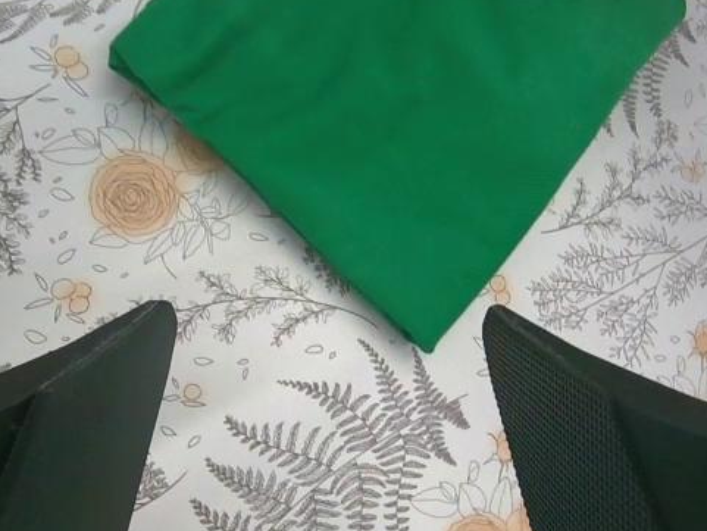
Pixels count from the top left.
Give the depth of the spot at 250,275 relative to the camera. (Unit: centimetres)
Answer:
About 26.9 cm
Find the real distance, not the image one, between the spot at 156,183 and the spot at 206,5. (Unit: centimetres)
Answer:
About 8.2 cm
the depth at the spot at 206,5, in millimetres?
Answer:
About 247 mm
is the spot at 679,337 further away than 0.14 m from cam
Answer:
Yes
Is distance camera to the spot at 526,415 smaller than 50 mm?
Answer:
No
